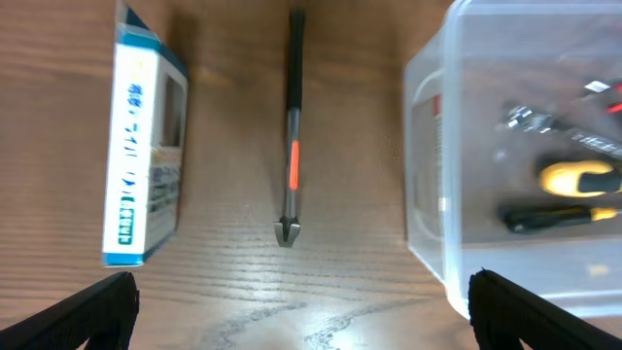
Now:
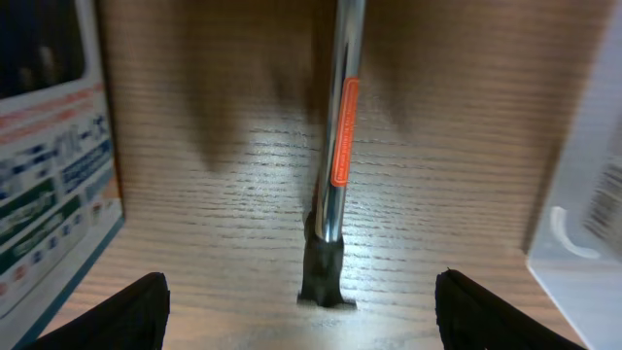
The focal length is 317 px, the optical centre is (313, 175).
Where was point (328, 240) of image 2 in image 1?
[290, 217]
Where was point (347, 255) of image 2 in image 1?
[304, 249]
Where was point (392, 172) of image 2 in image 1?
[323, 195]
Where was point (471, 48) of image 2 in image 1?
[350, 133]
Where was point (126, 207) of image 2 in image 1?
[178, 222]
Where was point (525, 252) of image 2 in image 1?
[407, 241]
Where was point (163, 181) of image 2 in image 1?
[201, 206]
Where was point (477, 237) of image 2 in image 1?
[378, 233]
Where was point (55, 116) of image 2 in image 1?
[171, 159]
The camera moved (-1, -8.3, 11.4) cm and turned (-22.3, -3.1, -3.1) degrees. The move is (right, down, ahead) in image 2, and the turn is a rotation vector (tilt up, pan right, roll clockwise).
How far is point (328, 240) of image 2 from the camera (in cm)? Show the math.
In image 1: (290, 217)
Lens distortion: small
Without the rotation = (290, 217) rotated by (22.3, 3.1, 3.1) degrees = (308, 91)
Shift in y = 91 − 240 = -149 px
Pixels from centre = 91 − 175 = -84 px
Depth = (focal length × move down − pixels from centre × move ahead) ÷ shift = (317 × (-8.3) − (-84) × 11.4) ÷ (-149) = (-2631.1 − (-957.6)) ÷ (-149) = -1673.5 ÷ (-149) = 11.2 cm
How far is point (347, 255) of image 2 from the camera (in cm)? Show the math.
In image 1: (304, 249)
Lens distortion: small
Without the rotation = (304, 249) rotated by (22.3, 3.1, 3.1) degrees = (321, 124)
Shift in y = 124 − 255 = -131 px
Pixels from centre = 124 − 175 = -51 px
Depth = (focal length × move down − pixels from centre × move ahead) ÷ shift = (317 × (-8.3) − (-51) × 11.4) ÷ (-131) = (-2631.1 − (-581.4)) ÷ (-131) = -2049.7 ÷ (-131) = 15.6 cm
